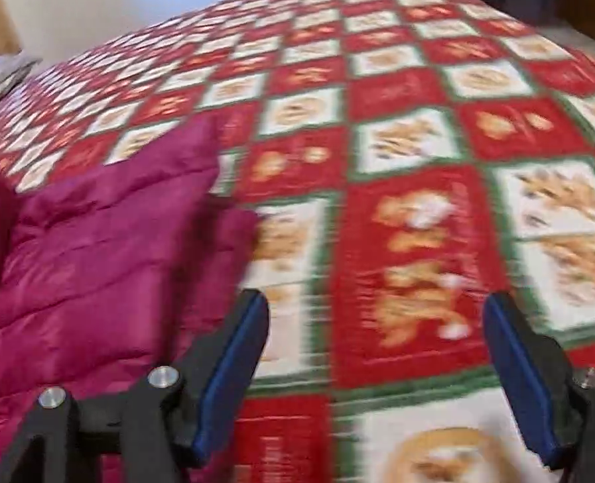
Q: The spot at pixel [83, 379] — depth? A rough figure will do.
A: 19 cm
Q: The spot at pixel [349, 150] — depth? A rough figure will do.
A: 32 cm
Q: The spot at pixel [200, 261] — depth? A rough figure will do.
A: 24 cm
